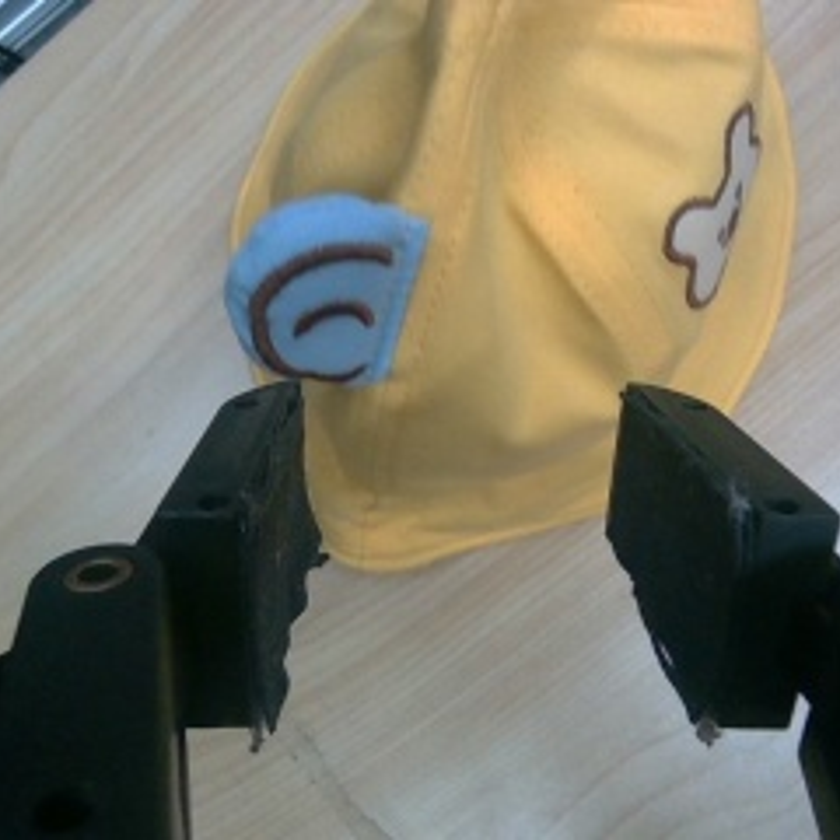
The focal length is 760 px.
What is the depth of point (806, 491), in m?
0.077
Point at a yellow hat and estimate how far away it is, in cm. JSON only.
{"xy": [512, 222], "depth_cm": 17.3}
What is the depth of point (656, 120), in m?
0.169
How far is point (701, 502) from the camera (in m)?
0.081
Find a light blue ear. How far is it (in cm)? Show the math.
Position in the image: (327, 260)
Edges: (232, 261), (403, 310)
Size in pixels = √((403 − 232)² + (310 − 261)²) = 178 px
True size ≈ 3.6 cm
Distance = focal length × true size / size in pixels = 760 × 3.6 / 178 = 15.4 cm
